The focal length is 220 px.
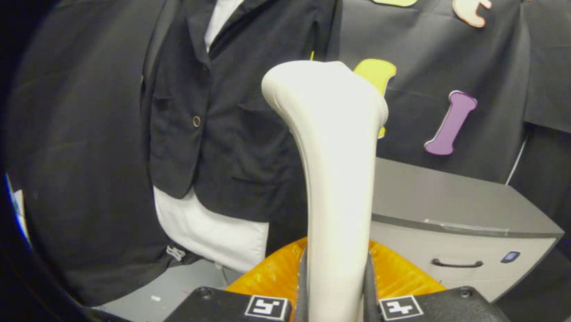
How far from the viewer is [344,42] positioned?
2.164 ft

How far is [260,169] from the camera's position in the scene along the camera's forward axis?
420 millimetres

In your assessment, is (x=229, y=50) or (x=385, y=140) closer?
(x=229, y=50)

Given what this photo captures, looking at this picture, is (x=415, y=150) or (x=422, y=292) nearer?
(x=422, y=292)

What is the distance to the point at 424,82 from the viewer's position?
650 mm

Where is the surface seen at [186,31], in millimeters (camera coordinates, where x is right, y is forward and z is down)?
(-249, 382, -317)

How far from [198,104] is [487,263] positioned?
69.8 centimetres

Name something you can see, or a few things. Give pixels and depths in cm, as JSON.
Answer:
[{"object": "garment steamer", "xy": [333, 189], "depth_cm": 11.6}, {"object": "jacket", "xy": [236, 98], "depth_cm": 40.2}]

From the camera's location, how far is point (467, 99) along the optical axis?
0.620 m

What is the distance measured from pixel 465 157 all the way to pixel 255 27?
0.914 m

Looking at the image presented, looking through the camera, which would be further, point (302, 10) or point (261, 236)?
point (261, 236)

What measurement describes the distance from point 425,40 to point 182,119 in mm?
834

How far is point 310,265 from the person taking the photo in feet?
0.354

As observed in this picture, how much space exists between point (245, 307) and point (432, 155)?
36.29 inches

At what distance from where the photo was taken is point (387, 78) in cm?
67.4

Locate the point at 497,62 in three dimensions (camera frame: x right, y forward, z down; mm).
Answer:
(810, 495, -459)

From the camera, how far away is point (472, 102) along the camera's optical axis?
24.28 inches

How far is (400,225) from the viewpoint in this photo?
1.008 ft
